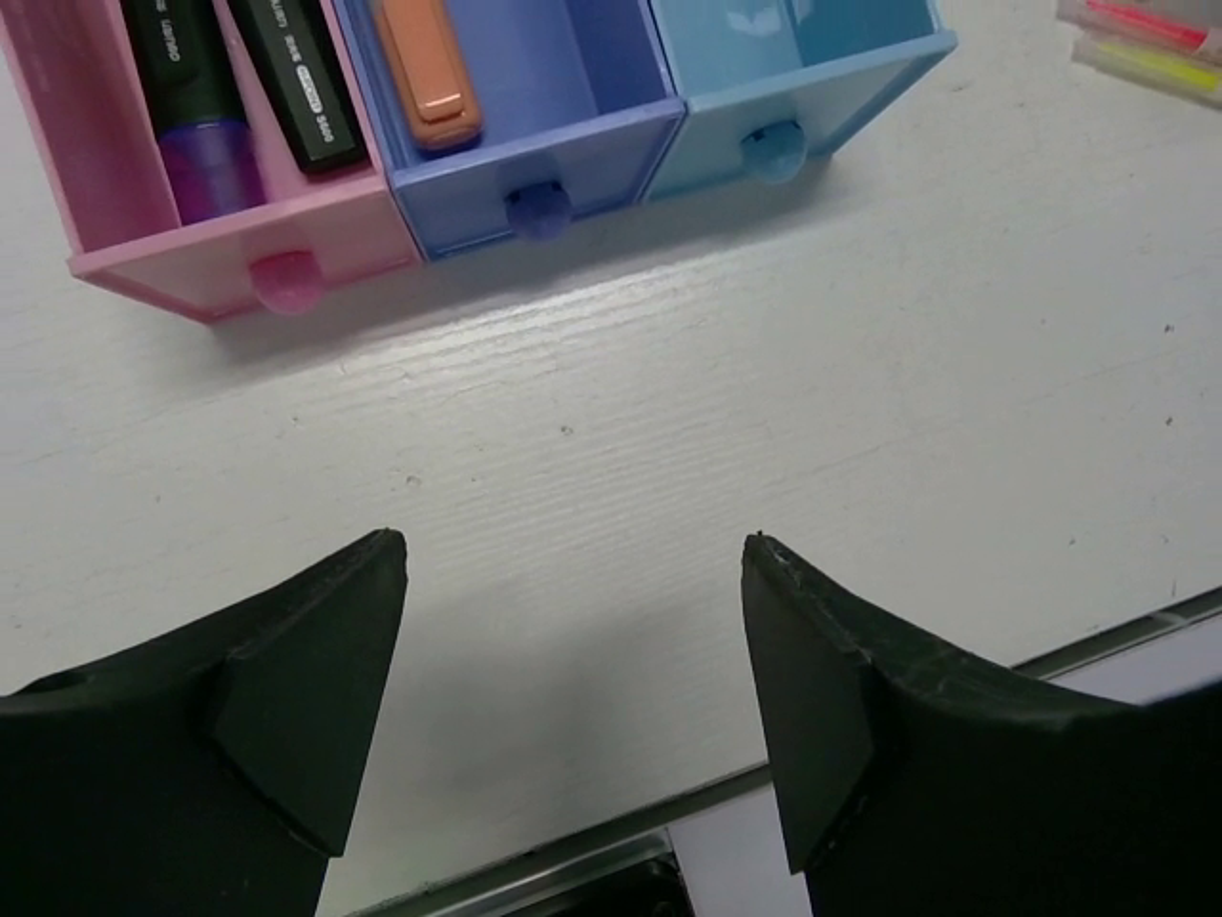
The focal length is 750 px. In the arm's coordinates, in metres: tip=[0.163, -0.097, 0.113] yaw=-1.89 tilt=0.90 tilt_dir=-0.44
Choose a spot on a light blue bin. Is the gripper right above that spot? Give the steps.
Light blue bin: at (778, 109)
Going straight down, the gripper lands at: (537, 518)
Offset right in the picture ~ 0.059 m
Offset up in the picture ~ 0.113 m
Picture right, in the arm's axes = (cos(yaw), sin(yaw)) = (cos(-1.89), sin(-1.89)) = (-0.314, -0.949)
Picture up, in the arm's axes = (-sin(yaw), cos(yaw)) = (0.949, -0.314)
Move = offset right * picture right + offset up * picture up = 0.059 * (-0.314, -0.949) + 0.113 * (0.949, -0.314) = (0.089, -0.091) m
Target = tip + move = (0.163, -0.097) + (0.089, -0.091) = (0.252, -0.188) m
Distance to move = sqrt(0.089**2 + (-0.091)**2) = 0.127 m
Lined up (within 0.02 m)? 0.127 >= 0.02, so no
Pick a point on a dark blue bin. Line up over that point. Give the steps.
Dark blue bin: at (524, 56)
Going straight down, the gripper lands at: (537, 518)
Offset right in the picture ~ -0.006 m
Offset up in the picture ~ 0.153 m
Picture right, in the arm's axes = (cos(yaw), sin(yaw)) = (cos(-1.89), sin(-1.89)) = (-0.314, -0.949)
Picture up, in the arm's axes = (-sin(yaw), cos(yaw)) = (0.949, -0.314)
Move = offset right * picture right + offset up * picture up = -0.006 * (-0.314, -0.949) + 0.153 * (0.949, -0.314) = (0.147, -0.042) m
Target = tip + move = (0.163, -0.097) + (0.147, -0.042) = (0.310, -0.139) m
Distance to move = sqrt(0.147**2 + (-0.042)**2) = 0.153 m
Lined up to begin with (within 0.02 m)? 0.153 >= 0.02, so no
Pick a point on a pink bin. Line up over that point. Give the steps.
Pink bin: at (329, 234)
Going straight down, the gripper lands at: (537, 518)
Offset right in the picture ~ -0.058 m
Offset up in the picture ~ 0.077 m
Picture right, in the arm's axes = (cos(yaw), sin(yaw)) = (cos(-1.89), sin(-1.89)) = (-0.314, -0.949)
Picture up, in the arm's axes = (-sin(yaw), cos(yaw)) = (0.949, -0.314)
Move = offset right * picture right + offset up * picture up = -0.058 * (-0.314, -0.949) + 0.077 * (0.949, -0.314) = (0.091, 0.031) m
Target = tip + move = (0.163, -0.097) + (0.091, 0.031) = (0.254, -0.066) m
Distance to move = sqrt(0.091**2 + 0.031**2) = 0.096 m
Lined up to begin with (within 0.02 m)? 0.096 >= 0.02, so no
